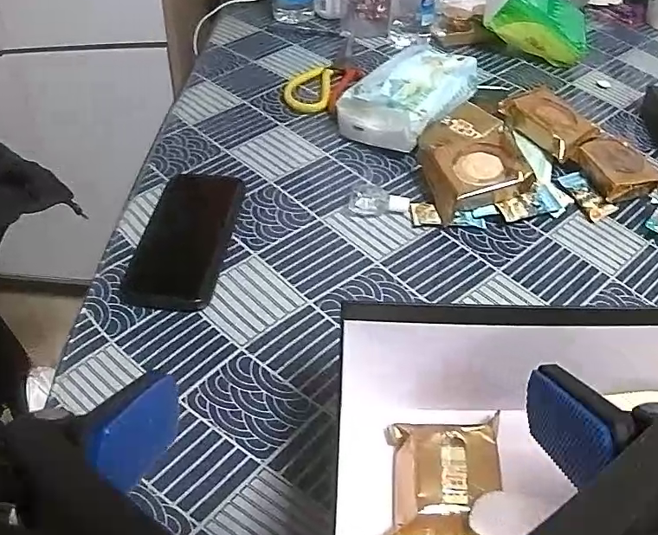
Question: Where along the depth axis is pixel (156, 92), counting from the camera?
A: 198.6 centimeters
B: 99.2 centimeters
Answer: B

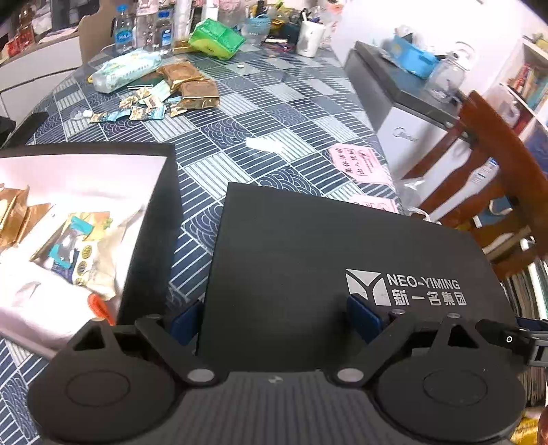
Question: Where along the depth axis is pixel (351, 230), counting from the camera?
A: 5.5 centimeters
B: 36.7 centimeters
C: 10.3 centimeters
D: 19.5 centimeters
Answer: D

